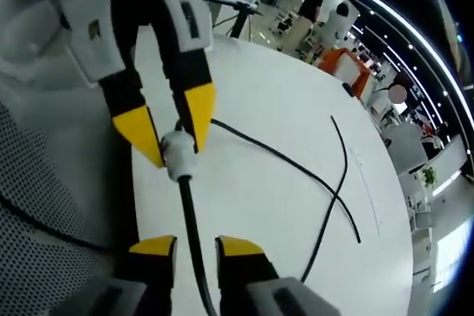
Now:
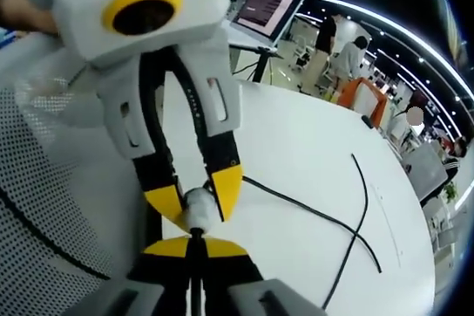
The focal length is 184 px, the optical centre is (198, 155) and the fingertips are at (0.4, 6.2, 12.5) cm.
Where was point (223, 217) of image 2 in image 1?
[197, 147]
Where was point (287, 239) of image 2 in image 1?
[265, 190]
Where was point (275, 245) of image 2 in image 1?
[253, 195]
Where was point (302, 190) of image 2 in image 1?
[279, 142]
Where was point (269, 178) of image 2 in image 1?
[246, 127]
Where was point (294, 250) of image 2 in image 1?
[272, 202]
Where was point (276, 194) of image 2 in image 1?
[252, 140]
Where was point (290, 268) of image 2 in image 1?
[270, 222]
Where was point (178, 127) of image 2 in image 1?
[152, 84]
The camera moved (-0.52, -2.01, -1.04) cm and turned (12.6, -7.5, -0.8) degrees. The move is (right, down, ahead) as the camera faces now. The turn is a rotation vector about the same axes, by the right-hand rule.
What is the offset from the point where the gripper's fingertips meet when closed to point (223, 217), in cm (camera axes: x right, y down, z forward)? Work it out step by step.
Match in image 1: (197, 147)
Lens distortion: too large to triangulate
Depth by eye ≈ 13.1 cm
Right of the camera ≈ 1.8 cm
Down from the camera ≈ 4.6 cm
From the fingertips = (right, down, depth) - fingertips = (1.8, 4.6, 13.1) - (0.4, 6.2, 12.5) = (1.4, -1.6, 0.6) cm
If I closed now, would that point be between the fingertips? maybe
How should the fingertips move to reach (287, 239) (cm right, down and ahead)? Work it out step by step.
Match in image 1: (265, 190)
Lens distortion: too large to triangulate
Depth by eye ≈ 23.2 cm
Right of the camera ≈ 13.4 cm
Down from the camera ≈ 12.5 cm
From the fingertips = (right, down, depth) - fingertips = (13.4, 12.5, 23.2) - (0.4, 6.2, 12.5) = (13.0, 6.3, 10.7) cm
If I closed now, would that point be between the fingertips? no
